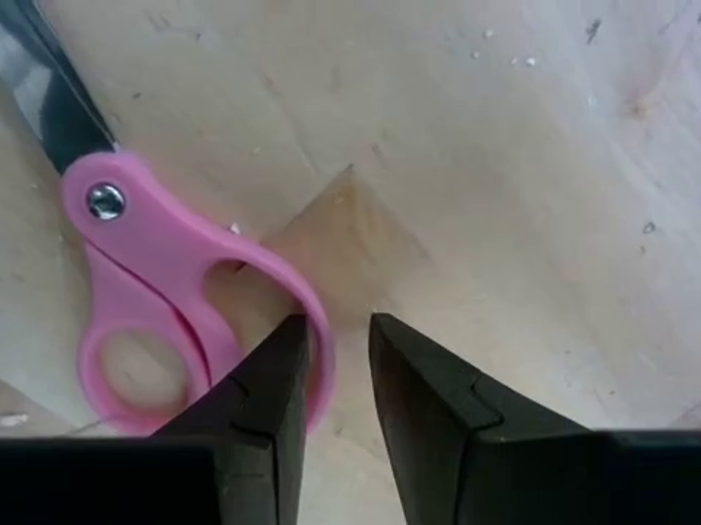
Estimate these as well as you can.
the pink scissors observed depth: 10.0 centimeters
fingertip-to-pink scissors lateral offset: 4.2 centimeters to the left
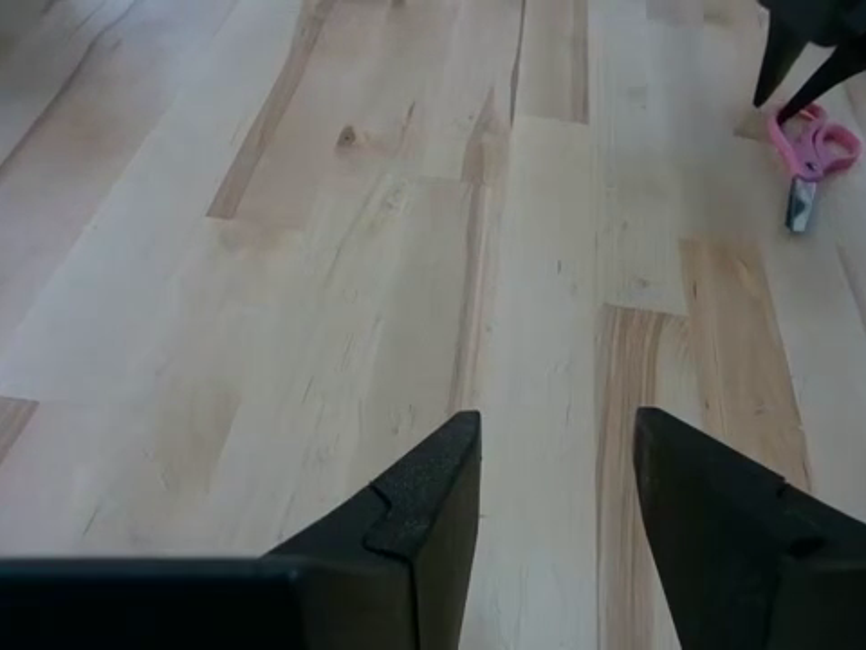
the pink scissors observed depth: 34.1 centimeters
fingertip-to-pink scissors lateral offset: 17.3 centimeters to the right
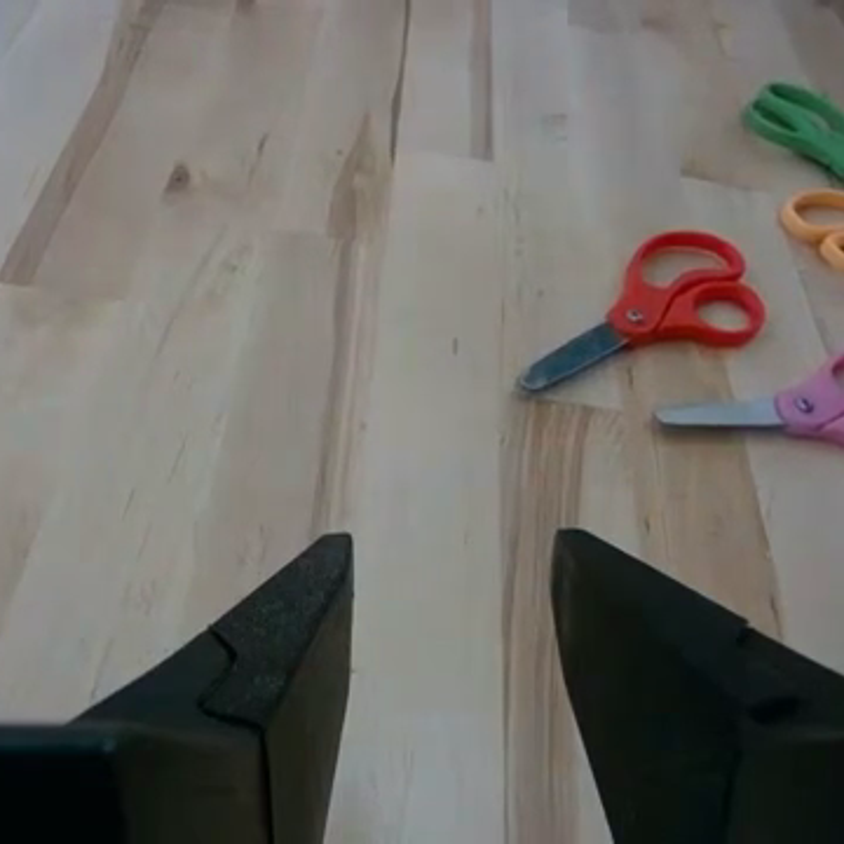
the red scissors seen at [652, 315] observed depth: 27.8 centimeters
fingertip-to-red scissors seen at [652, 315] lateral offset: 8.7 centimeters to the right
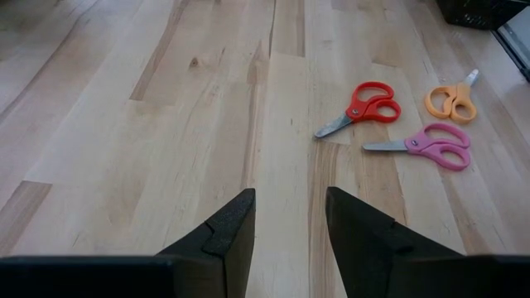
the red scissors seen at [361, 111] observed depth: 27.8 centimeters
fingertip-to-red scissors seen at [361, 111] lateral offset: 8.7 centimeters to the right
